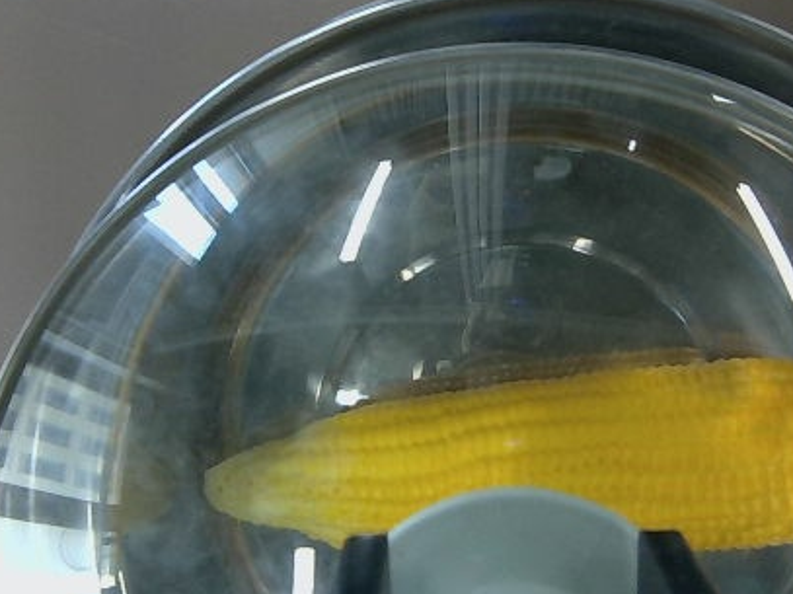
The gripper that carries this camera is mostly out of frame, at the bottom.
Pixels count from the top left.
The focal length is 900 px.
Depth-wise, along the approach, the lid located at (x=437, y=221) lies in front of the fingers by 113 mm.
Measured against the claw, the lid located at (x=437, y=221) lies left.
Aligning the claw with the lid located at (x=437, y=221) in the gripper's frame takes 15 mm left and 57 mm up.
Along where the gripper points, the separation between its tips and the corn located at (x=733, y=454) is 71 mm.
